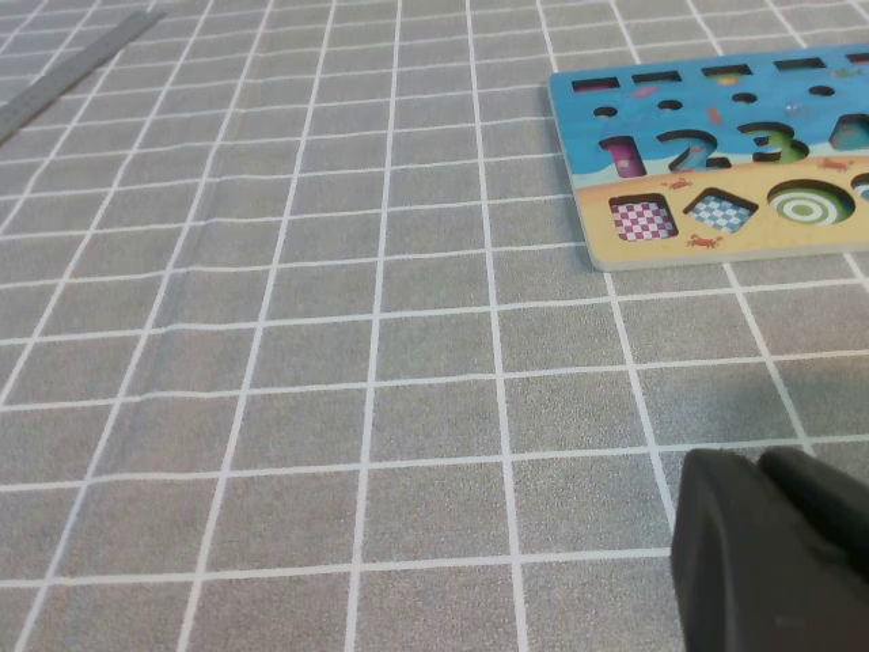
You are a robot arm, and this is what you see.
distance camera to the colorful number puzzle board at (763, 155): 38.5 cm
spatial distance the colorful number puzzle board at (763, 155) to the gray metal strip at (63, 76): 43.9 cm
